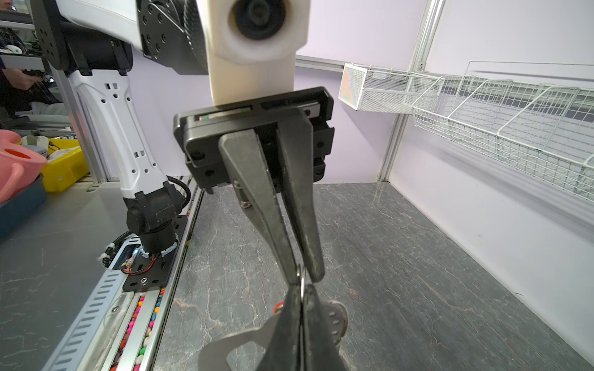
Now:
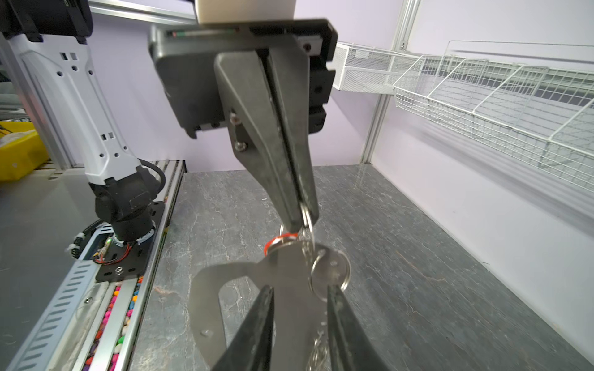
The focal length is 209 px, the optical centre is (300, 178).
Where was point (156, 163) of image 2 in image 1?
[181, 178]
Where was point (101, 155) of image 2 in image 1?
[133, 171]
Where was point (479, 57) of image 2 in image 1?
[503, 77]
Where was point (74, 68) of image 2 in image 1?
[115, 95]
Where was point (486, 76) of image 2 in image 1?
[511, 96]
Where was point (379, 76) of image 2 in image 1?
[397, 96]
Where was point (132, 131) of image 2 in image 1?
[161, 148]
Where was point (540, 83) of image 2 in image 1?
[570, 104]
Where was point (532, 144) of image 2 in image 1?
[565, 168]
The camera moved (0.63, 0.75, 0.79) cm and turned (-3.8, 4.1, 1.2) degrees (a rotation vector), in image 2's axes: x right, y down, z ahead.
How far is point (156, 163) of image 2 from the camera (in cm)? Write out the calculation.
Match in image 1: (181, 178)
Lens distortion: small
With the camera's turn undone = (181, 178) rotated by (3.8, -4.1, -1.2) degrees = (160, 167)
Shift in x = 160 − 156 = 4 px, too small to triangulate
Depth by eye ≈ 68.0 cm
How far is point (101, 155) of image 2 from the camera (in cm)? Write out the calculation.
Match in image 1: (133, 171)
Lens distortion: small
With the camera's turn undone = (133, 171) rotated by (3.8, -4.1, -1.2) degrees = (106, 160)
Shift in x = 106 − 101 = 5 px, too small to triangulate
Depth by eye ≈ 33.5 cm
